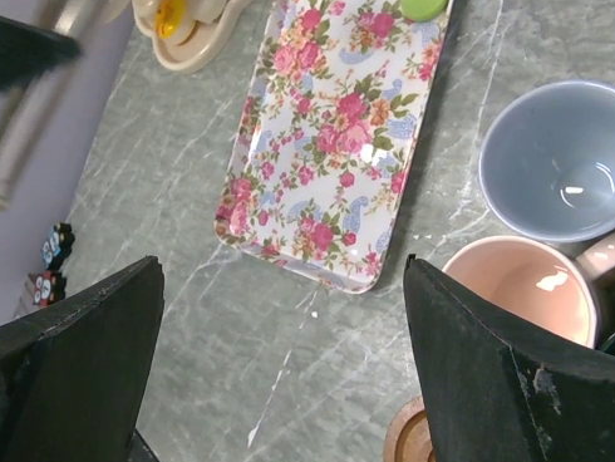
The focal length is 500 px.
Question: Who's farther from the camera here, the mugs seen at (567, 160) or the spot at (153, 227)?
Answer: The spot at (153, 227)

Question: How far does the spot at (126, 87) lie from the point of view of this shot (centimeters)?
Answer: 73 centimeters

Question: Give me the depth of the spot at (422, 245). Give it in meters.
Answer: 0.40 meters

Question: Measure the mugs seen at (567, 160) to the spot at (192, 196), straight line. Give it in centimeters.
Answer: 42 centimeters

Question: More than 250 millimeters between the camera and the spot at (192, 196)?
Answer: Yes

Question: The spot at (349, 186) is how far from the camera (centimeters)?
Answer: 45 centimeters

